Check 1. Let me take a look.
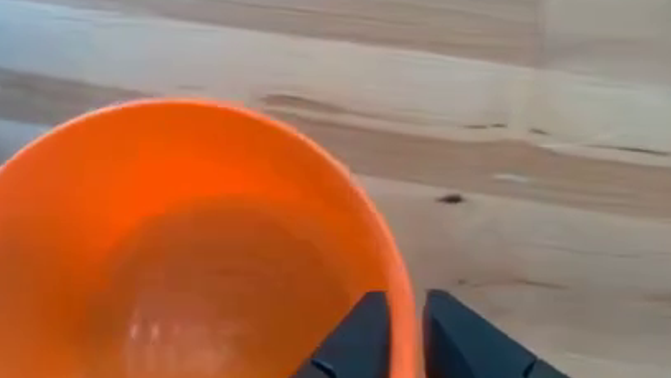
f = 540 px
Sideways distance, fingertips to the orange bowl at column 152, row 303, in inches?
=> left 2.7 inches
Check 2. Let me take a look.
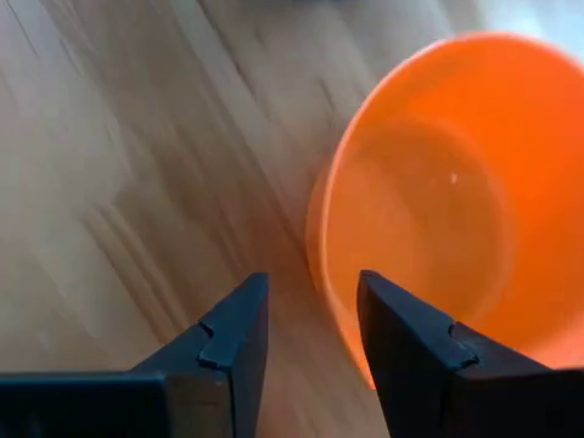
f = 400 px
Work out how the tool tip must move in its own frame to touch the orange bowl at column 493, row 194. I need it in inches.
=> right 3.0 inches / up 0.4 inches / forward 2.4 inches
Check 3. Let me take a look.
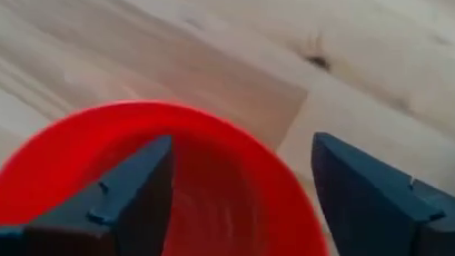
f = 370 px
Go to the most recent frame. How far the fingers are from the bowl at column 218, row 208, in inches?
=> 2.3 inches
